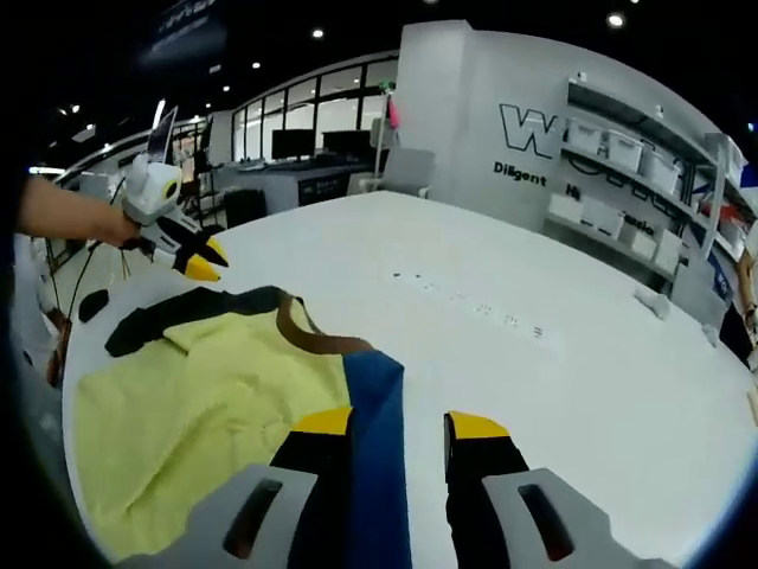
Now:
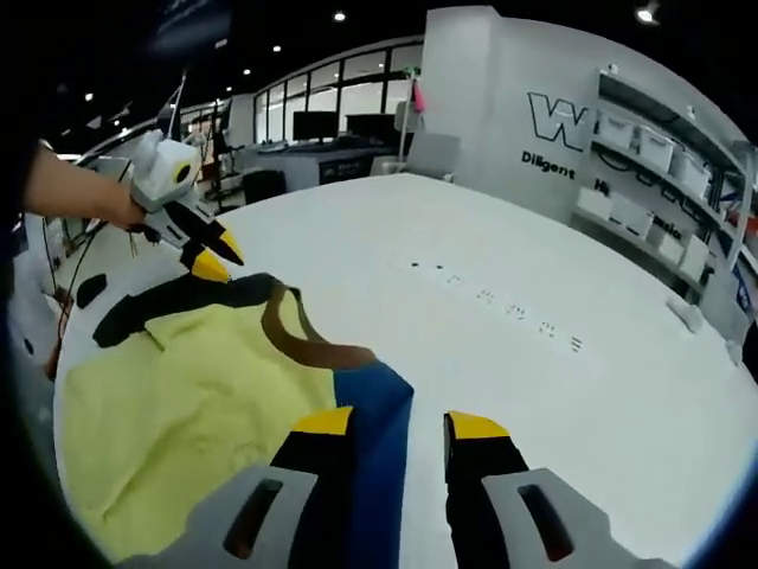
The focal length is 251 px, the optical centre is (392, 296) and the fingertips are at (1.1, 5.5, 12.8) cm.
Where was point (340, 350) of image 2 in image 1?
[343, 340]
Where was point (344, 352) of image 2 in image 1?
[346, 342]
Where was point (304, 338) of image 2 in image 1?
[314, 334]
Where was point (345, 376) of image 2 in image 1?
[350, 360]
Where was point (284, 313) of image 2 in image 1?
[295, 315]
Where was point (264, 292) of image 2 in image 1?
[273, 300]
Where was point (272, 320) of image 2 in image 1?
[286, 320]
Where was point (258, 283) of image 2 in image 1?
[266, 294]
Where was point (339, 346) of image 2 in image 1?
[341, 338]
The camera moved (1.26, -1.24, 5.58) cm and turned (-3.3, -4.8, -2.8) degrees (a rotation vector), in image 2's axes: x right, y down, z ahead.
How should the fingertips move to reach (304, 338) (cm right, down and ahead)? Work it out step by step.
Same point in image 1: (314, 334)
Lens distortion: small
Corrected for the turn = (314, 334) rotated by (3.3, 4.8, 2.8) degrees = (336, 315)
Disparity in x = 336 - 304 = 32 px
Pixels from centre = 336 - 392 = -56 px
Depth = (focal length × move right - pixels from centre × move ahead) / disparity = (251 × 1.26 - (-56) × 5.58) / 32 = (316.26 - (-312.48)) / 32 = 628.74 / 32 = 19.6 cm
Right of the camera ≈ -7.2 cm
Down from the camera ≈ 3.5 cm
Offset = (right, down, depth) - fingertips = (-7.2, 3.5, 19.6) - (1.1, 5.5, 12.8) = (-8.3, -2.0, 6.8) cm
Between the fingers? no
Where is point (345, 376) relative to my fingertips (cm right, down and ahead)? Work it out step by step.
Same point in image 1: (350, 360)
Lens distortion: small
Corrected for the turn = (350, 360) rotated by (3.3, 4.8, 2.8) degrees = (369, 343)
Disparity in y = 343 - 376 = -33 px
Pixels from centre = 343 - 296 = 47 px
Depth = (focal length × move down - pixels from centre × move ahead) / disparity = (251 × (-1.24) - 47 × 5.58) / (-33) = (-311.24 - 262.26) / (-33) = -573.5 / (-33) = 17.4 cm
Right of the camera ≈ -3.5 cm
Down from the camera ≈ 5.8 cm
Offset = (right, down, depth) - fingertips = (-3.5, 5.8, 17.4) - (1.1, 5.5, 12.8) = (-4.6, 0.3, 4.6) cm
Between the fingers? no
